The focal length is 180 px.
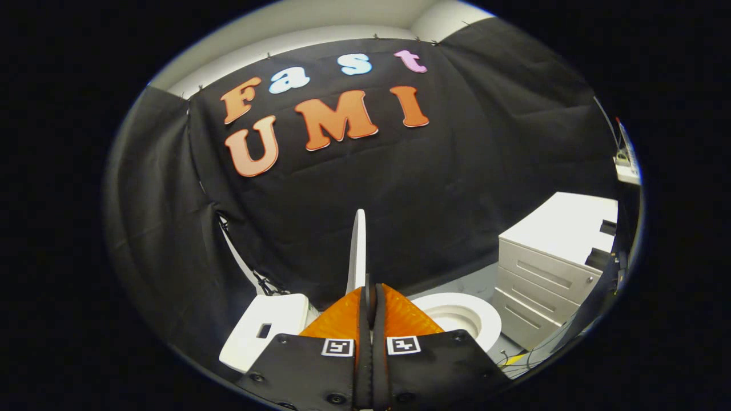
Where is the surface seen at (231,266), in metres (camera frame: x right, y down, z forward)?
(-1.009, 0.485, 0.976)

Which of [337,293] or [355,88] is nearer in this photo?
[355,88]

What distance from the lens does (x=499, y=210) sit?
126.1 cm

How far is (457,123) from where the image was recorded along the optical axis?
102.6cm

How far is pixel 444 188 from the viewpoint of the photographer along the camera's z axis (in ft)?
3.745

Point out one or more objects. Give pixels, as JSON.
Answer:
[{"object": "power strip", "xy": [627, 165]}, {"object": "white seat ring", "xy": [482, 322]}, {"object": "white drawer cabinet", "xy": [551, 268]}, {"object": "white tank", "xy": [265, 331]}, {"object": "white toilet lid", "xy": [358, 251]}]

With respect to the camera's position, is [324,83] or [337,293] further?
[337,293]

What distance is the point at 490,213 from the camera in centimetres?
126.3

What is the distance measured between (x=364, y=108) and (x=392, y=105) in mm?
170

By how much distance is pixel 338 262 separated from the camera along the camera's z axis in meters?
1.189

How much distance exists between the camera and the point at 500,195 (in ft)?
3.959

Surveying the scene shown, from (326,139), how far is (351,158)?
0.193 meters

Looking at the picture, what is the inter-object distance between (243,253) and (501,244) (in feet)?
5.058

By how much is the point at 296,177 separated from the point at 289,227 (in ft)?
1.170

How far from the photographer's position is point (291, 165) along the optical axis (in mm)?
952

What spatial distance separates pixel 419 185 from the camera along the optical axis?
1.101 metres

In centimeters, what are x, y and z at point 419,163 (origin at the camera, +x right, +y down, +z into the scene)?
(29.6, -31.4, 106.5)
